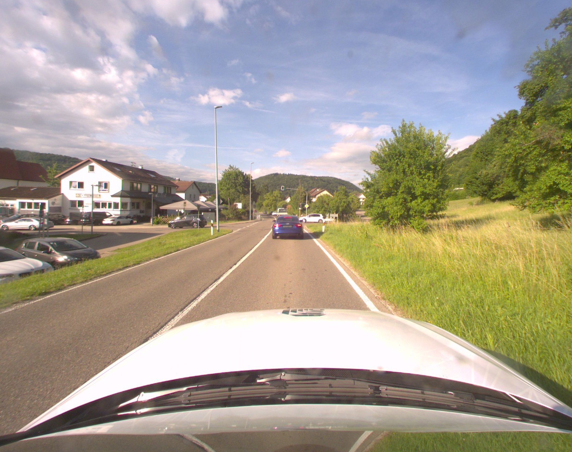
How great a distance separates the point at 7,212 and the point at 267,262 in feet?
180

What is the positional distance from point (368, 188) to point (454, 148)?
5193 millimetres

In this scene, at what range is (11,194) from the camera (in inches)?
1715

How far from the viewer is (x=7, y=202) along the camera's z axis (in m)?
42.3

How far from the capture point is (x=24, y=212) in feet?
138

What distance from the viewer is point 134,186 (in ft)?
156

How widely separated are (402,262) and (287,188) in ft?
143

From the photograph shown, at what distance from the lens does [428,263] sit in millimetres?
6344

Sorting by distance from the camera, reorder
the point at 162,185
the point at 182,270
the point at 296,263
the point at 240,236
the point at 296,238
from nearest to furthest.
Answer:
the point at 182,270, the point at 296,263, the point at 296,238, the point at 240,236, the point at 162,185

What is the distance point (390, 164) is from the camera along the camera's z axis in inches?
568

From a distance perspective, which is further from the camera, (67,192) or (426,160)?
(67,192)

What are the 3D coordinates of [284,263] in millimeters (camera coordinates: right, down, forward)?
(-13, 1081, 7751)

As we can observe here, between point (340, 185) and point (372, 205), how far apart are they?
102 feet

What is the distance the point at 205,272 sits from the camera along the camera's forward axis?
696 cm

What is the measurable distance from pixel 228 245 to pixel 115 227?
31558 millimetres

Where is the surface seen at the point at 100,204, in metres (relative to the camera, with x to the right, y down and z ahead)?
(-29.53, -3.53, 42.92)

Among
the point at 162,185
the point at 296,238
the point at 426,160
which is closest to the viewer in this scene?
the point at 426,160

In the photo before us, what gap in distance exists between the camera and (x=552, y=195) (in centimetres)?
1015

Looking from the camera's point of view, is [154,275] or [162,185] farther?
[162,185]

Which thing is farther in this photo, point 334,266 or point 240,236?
point 240,236

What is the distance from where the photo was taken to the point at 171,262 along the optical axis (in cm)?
844

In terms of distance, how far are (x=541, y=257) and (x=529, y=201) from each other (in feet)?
23.9

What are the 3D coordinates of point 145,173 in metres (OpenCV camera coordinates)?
(-28.23, -10.65, 53.49)
